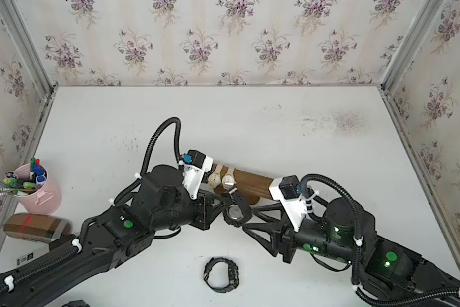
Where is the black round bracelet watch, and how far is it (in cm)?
(233, 281), 78.3 cm
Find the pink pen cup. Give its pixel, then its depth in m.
(30, 183), 0.842 m
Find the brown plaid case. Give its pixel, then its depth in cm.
(34, 227), 86.6 cm
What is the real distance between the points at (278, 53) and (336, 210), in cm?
71.3
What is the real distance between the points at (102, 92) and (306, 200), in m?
0.849
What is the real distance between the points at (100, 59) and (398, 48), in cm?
96.1
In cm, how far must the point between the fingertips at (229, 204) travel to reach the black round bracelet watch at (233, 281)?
17.5
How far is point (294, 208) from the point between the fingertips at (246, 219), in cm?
11.6
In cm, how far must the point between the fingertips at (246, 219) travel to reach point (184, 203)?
12.8
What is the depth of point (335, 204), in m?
0.571
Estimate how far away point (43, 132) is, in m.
1.097
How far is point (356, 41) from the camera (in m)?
1.142
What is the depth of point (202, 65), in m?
1.201
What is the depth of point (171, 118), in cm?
61.9
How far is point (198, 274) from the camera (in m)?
0.830
